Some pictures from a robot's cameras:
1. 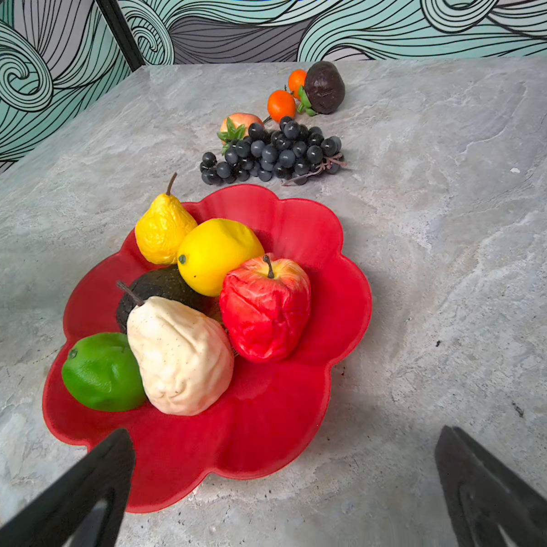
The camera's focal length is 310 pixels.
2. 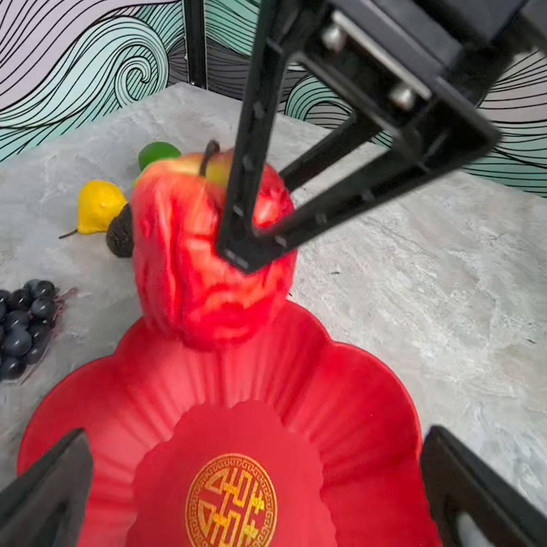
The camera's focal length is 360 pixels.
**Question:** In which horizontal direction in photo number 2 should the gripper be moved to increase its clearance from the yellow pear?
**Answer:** Right

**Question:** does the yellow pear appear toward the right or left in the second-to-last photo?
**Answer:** Left

